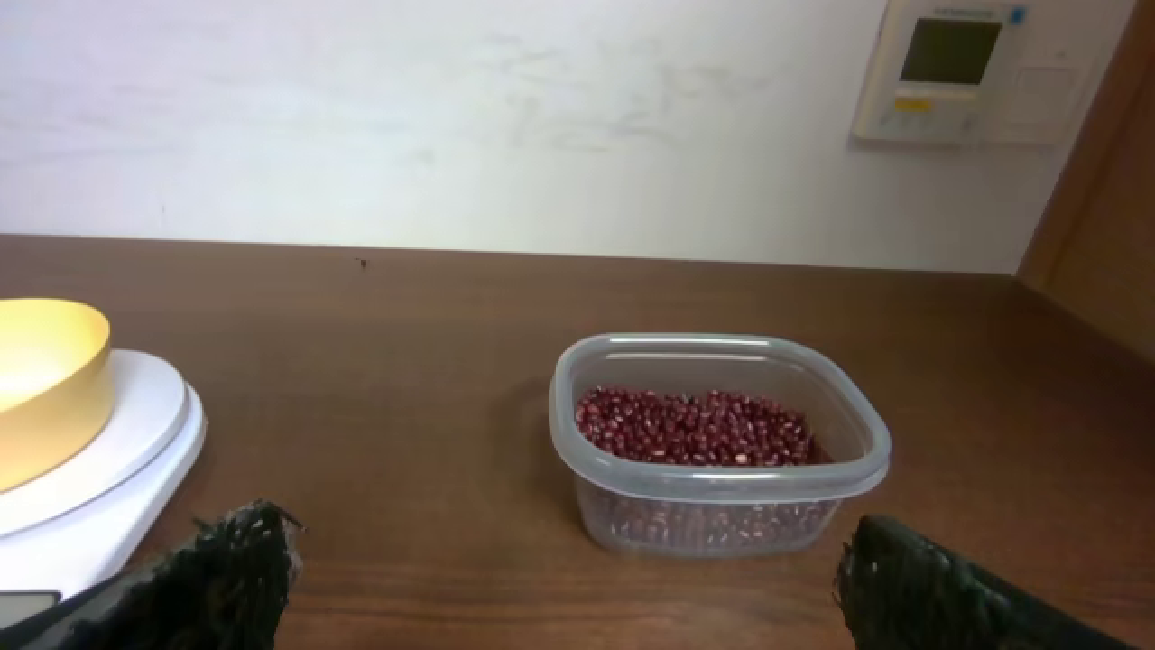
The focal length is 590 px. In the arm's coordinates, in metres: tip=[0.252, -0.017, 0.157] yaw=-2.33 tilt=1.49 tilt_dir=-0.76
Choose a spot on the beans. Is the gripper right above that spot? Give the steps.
Beans: at (695, 428)
Where the gripper would land: below the picture
Offset right in the picture ≈ 0.071 m
Offset up in the picture ≈ 0.182 m
Picture right, in the arm's axes = (cos(yaw), sin(yaw)) = (cos(-2.33), sin(-2.33)) = (-0.688, -0.725)
Picture up, in the arm's axes = (-sin(yaw), cos(yaw)) = (0.725, -0.688)
Move = offset right × picture right + offset up × picture up = 0.071 × (-0.688, -0.725) + 0.182 × (0.725, -0.688) = (0.083, -0.177) m
New position = tip + move = (0.252, -0.017) + (0.083, -0.177) = (0.335, -0.194) m
Distance to move = √(0.083² + (-0.177)²) = 0.195 m
Lined up (within 0.02 m)? 0.195 ≥ 0.02, so no
